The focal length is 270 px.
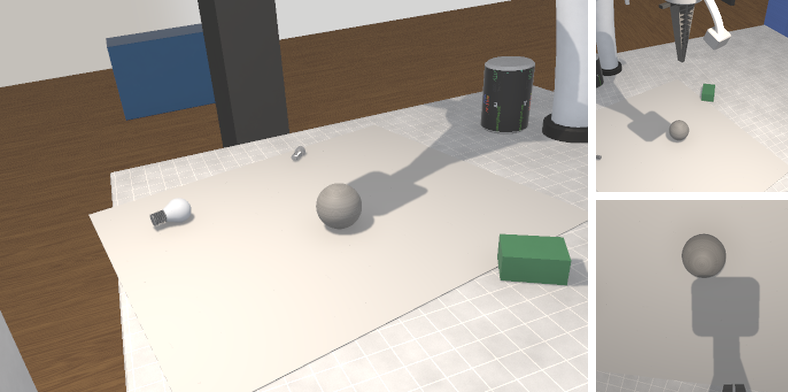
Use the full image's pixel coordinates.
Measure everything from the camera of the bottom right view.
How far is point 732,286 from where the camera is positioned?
37.9cm

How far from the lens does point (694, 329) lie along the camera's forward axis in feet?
1.388

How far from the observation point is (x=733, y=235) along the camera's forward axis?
0.343 metres

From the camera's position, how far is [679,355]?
451 millimetres

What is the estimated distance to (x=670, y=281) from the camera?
0.387 metres

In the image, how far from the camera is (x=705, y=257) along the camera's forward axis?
1.002 feet

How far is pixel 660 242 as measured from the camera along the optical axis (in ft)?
1.183

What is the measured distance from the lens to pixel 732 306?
395 millimetres

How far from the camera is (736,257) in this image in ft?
1.171
